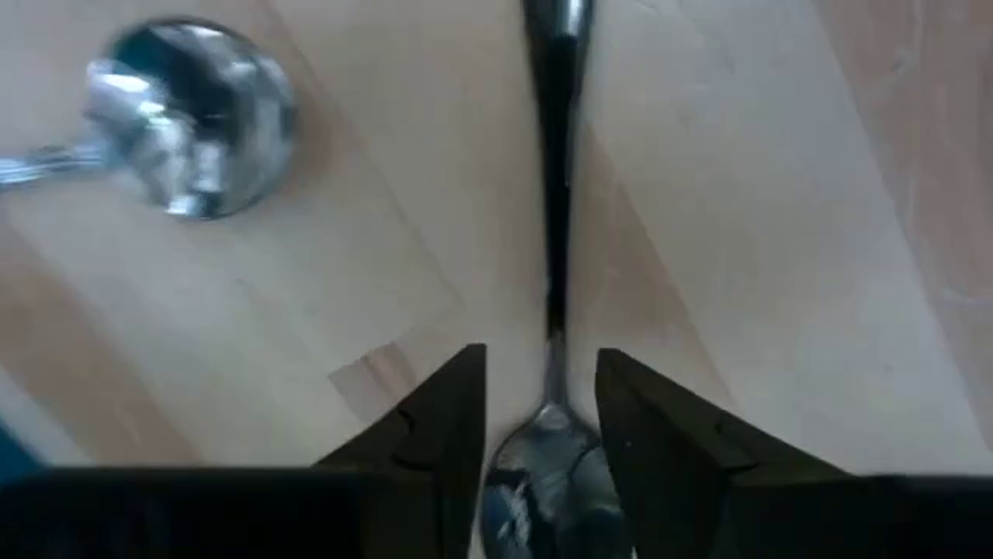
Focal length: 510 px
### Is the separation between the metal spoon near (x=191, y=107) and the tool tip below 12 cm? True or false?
True

